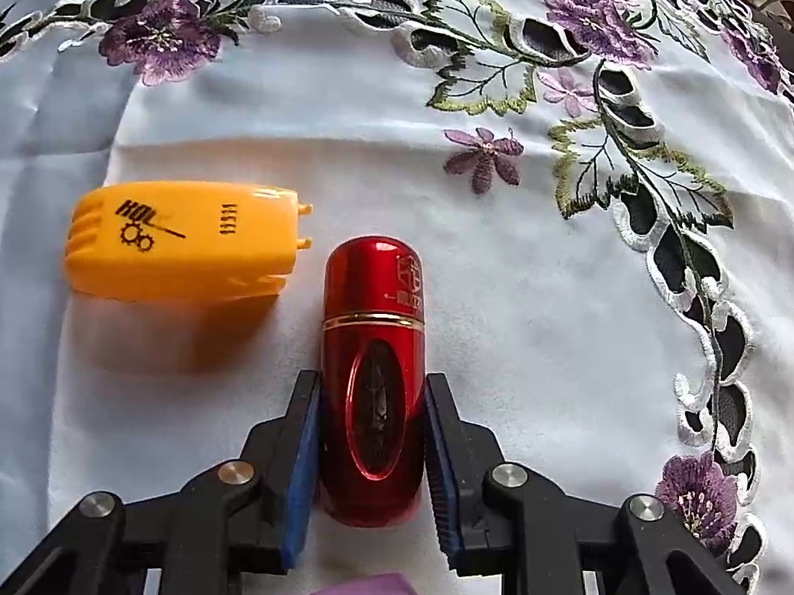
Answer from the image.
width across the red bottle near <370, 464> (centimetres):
2.4
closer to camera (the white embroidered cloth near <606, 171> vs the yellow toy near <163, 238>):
yellow toy
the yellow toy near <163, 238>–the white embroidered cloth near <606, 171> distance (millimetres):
152
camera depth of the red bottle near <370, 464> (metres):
0.099
